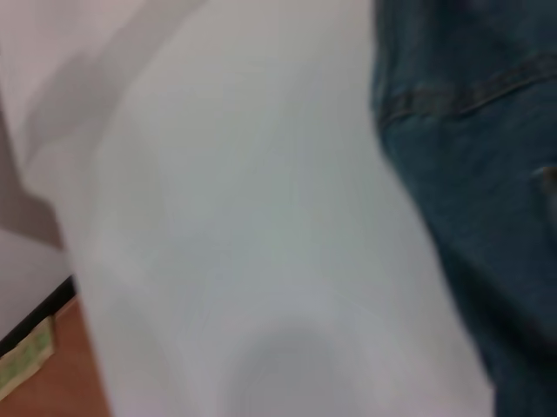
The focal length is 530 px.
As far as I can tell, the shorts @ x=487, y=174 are 24.5 centimetres from the camera.
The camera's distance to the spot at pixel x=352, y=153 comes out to 28.3 centimetres.
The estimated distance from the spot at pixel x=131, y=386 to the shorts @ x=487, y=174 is 22.6 centimetres.
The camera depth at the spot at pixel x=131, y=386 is 30.7 centimetres.
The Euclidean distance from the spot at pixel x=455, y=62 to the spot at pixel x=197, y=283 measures 18.7 centimetres.
